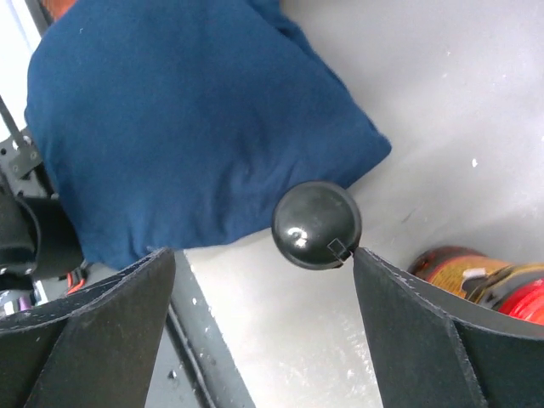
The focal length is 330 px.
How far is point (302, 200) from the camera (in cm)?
15.2
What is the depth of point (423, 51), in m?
0.245
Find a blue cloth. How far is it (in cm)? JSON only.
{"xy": [178, 114], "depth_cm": 20.7}
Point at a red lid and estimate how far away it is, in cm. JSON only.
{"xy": [524, 305], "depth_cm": 11.3}
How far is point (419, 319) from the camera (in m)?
0.084
